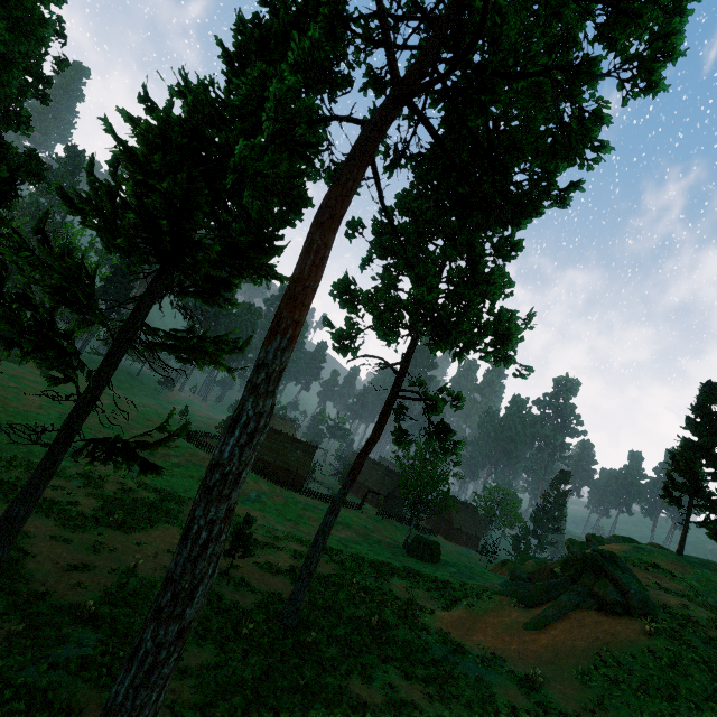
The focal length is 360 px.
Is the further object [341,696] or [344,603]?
[344,603]

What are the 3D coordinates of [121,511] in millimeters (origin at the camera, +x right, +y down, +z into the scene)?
(-16875, 10891, 25531)

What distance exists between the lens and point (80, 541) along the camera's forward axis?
1995 cm

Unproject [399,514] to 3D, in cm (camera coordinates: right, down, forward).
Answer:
(787, 3008, 6900)

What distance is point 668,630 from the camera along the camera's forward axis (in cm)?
1877

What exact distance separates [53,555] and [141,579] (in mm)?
4426

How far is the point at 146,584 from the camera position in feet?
58.7

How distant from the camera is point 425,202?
18672 millimetres

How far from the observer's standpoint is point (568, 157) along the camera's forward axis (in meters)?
11.0

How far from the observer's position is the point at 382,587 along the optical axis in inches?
1057

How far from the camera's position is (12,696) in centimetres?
930

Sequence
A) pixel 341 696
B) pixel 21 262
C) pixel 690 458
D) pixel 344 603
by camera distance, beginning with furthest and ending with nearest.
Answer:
pixel 690 458, pixel 344 603, pixel 21 262, pixel 341 696

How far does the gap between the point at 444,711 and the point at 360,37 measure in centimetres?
2842

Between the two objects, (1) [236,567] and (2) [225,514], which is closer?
(2) [225,514]

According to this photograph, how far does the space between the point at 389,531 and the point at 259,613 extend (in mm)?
39118

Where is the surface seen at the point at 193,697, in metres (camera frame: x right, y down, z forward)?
(-5.26, 10.79, 11.41)

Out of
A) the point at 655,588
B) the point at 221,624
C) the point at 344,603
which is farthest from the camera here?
the point at 655,588

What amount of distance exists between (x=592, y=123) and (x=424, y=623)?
26.1 metres

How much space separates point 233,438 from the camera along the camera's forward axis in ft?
27.0

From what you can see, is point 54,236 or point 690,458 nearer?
point 690,458

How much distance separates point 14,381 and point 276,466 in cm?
3729

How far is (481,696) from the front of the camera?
51.3 ft

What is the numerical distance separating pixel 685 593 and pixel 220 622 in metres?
30.7
